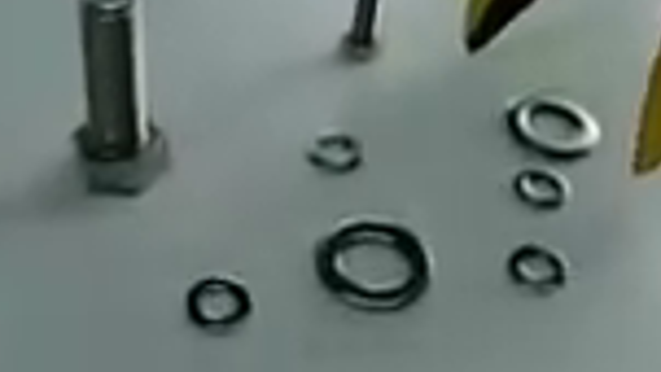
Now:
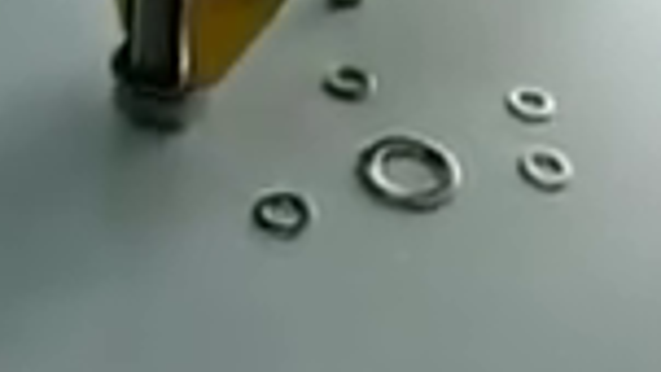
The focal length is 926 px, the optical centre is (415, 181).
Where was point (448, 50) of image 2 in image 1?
[477, 108]
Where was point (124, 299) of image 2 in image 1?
out of view
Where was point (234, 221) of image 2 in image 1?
[177, 300]
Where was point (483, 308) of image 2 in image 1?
out of view
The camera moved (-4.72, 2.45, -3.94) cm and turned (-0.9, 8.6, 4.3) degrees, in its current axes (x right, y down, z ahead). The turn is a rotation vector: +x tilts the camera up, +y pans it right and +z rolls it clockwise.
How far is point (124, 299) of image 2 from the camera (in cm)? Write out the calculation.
Match in image 1: out of view, so can't triangulate
Estimated depth ≈ 25.3 cm
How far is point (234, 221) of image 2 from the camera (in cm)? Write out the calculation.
Match in image 1: (177, 300)
Lens distortion: too large to triangulate
Estimated depth ≈ 28.5 cm
